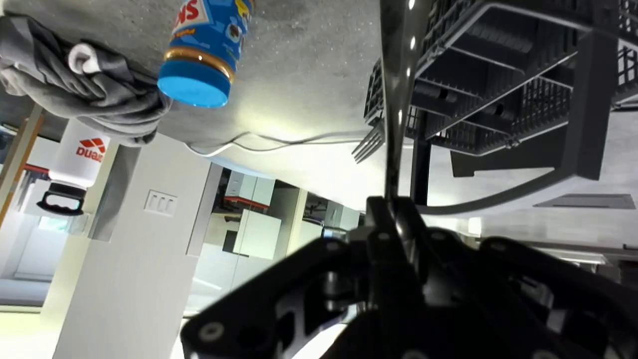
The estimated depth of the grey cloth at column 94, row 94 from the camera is 25 inches.
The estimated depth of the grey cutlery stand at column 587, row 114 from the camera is 8 inches.
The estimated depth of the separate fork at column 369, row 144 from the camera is 14 inches.
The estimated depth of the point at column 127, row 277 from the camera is 74 inches.
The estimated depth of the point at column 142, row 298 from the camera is 76 inches.
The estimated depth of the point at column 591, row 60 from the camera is 8 inches.
